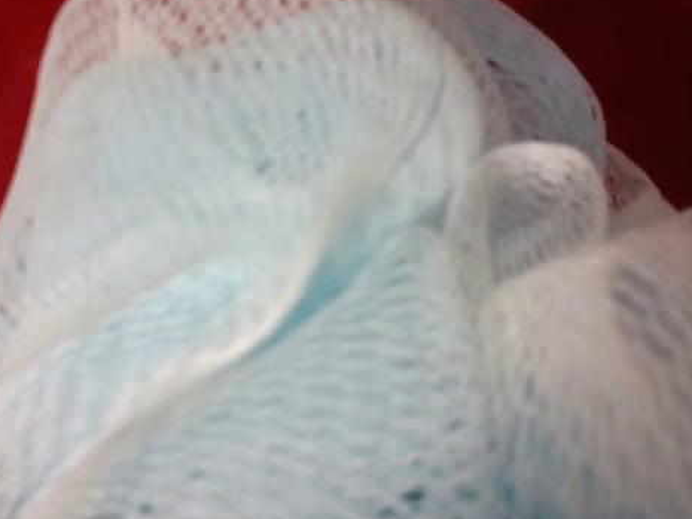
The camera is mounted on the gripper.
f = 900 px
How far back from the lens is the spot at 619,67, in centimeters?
Roughly 20.4 cm from the viewpoint.
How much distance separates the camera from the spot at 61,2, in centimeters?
Approximately 20.5 cm.
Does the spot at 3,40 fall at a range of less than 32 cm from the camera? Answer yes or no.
yes
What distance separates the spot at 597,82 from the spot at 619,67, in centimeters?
The distance is about 0.6 cm.
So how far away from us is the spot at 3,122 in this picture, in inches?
Around 8.6 in.
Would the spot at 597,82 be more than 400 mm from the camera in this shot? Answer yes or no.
no
